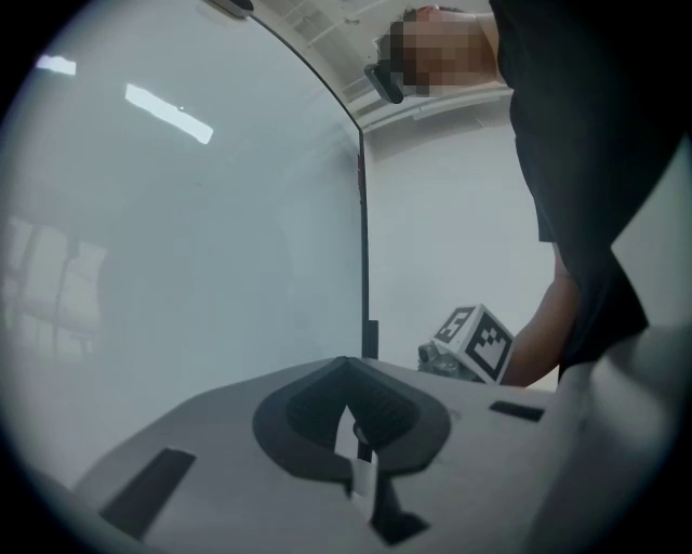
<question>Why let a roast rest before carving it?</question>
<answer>Resting lets the juices settle back into the meat so less runs out when you cut it.</answer>
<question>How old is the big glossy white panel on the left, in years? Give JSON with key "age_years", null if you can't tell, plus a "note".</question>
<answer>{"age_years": null, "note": "can't tell its age from a photo"}</answer>
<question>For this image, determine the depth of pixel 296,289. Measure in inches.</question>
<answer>7 inches</answer>
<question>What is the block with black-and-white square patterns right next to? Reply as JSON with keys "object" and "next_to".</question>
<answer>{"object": "patterned block", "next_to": "the person's forearm"}</answer>
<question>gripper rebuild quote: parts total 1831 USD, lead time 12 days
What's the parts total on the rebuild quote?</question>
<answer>The parts total is 1831 USD.</answer>
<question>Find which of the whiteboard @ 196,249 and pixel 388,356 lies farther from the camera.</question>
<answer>pixel 388,356</answer>
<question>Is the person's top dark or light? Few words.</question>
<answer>Dark, looks black</answer>
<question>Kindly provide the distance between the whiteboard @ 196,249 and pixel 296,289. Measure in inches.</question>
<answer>4 inches</answer>
